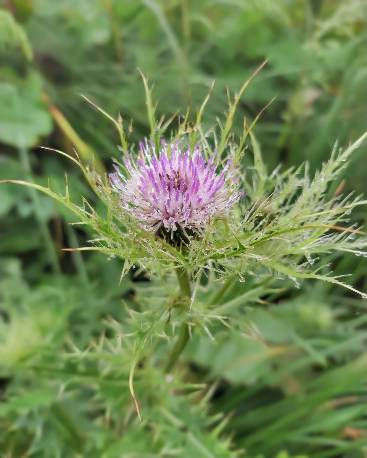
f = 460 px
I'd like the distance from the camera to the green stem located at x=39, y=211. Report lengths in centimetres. 22.7 cm
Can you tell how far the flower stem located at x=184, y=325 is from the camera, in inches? 5.5 in
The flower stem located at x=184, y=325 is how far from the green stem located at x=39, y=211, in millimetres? 119 mm
